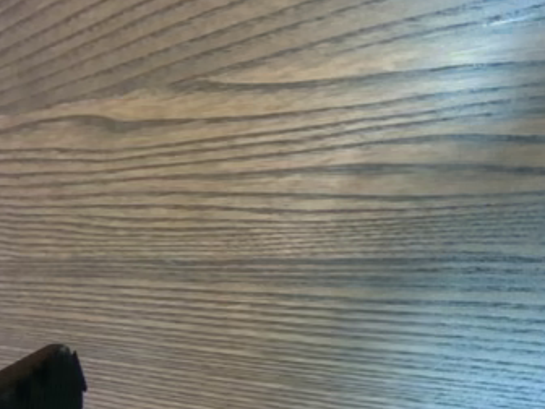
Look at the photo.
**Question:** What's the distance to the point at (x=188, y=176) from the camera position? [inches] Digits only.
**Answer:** 8.7

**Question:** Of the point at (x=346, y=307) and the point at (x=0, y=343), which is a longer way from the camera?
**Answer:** point at (x=0, y=343)

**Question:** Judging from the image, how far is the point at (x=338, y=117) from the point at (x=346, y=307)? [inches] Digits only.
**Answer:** 2.8

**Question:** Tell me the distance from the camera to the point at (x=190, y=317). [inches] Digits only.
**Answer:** 9.4

